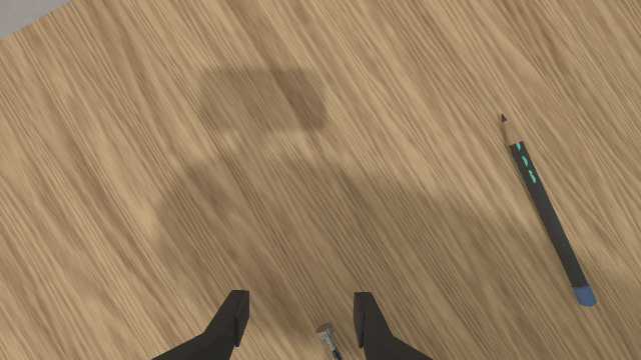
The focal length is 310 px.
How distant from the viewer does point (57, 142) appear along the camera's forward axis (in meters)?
0.175

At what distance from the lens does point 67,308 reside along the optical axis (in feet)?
0.558

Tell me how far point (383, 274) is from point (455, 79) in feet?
0.406

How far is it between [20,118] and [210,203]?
0.393ft

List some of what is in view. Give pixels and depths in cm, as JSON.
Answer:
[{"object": "bolt", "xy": [326, 333], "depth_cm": 16.4}, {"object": "pencil", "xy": [549, 217], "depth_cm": 17.3}]

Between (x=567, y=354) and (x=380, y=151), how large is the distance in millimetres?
159

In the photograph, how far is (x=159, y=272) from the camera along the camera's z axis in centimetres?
17.3

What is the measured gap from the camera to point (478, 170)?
181mm

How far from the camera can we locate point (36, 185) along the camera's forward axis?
0.174 metres

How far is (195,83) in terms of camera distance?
18.0 cm

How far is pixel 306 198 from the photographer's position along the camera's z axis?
0.177 metres

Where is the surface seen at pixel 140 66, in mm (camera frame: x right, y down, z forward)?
(-105, -67, 179)

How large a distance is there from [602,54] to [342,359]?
23.9 centimetres

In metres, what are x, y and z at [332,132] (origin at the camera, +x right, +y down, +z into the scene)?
(0.007, -0.028, 0.180)

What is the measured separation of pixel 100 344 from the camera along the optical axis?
170mm
